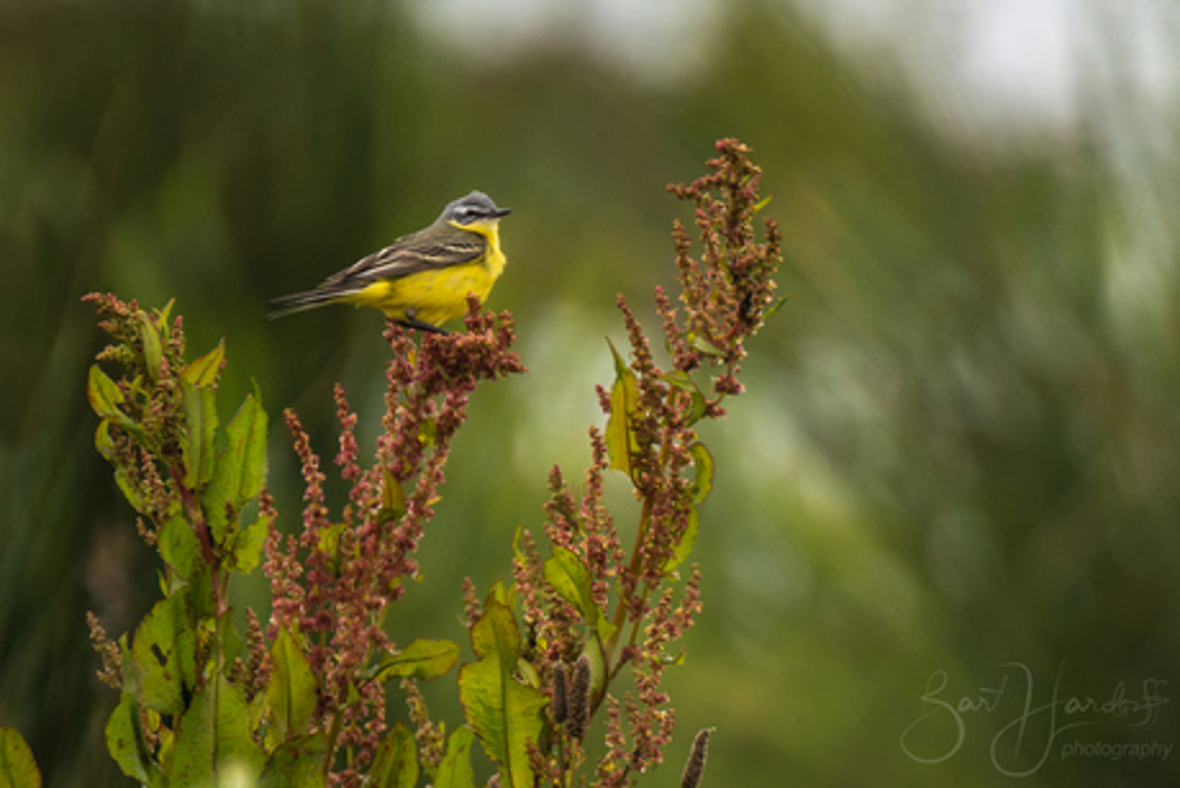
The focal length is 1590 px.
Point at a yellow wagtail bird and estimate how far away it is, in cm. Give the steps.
Location: (421, 270)
Endpoints: (270, 316), (511, 211)
Span in pixels = sqrt((511 - 270)^2 + (316 - 211)^2) = 263 px
True span: about 14.5 cm
Distance from the camera = focal length * true span / span in pixels = 1590 * 14.5 / 263 = 87.7 cm
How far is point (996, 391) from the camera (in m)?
0.79
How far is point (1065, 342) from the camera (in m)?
0.78
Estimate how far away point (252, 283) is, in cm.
76.0
